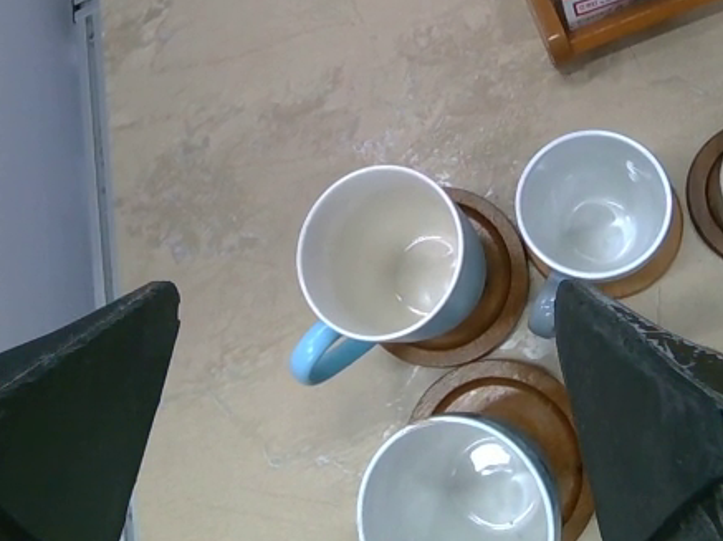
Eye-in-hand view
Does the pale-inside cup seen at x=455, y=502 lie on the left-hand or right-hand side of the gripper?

Right

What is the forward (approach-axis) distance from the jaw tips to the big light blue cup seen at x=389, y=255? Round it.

15cm

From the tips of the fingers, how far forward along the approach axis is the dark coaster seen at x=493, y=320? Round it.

11cm

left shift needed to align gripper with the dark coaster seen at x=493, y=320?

No

